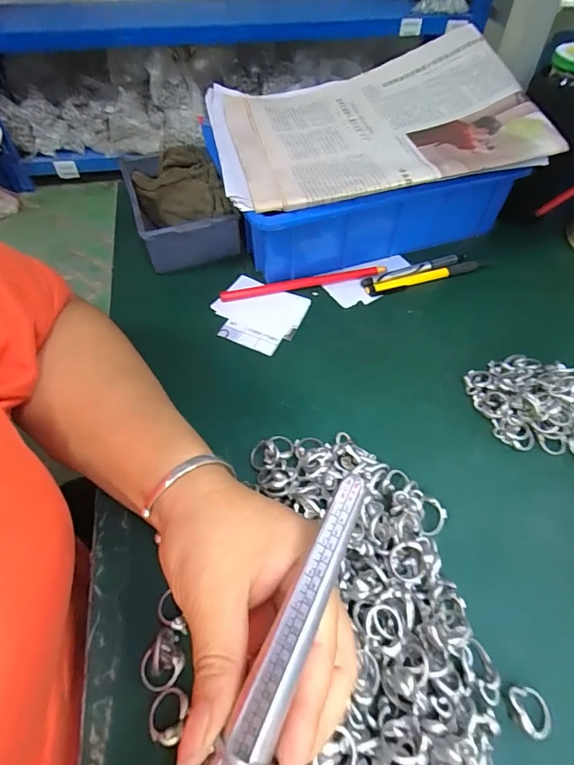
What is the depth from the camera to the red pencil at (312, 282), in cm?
42.0
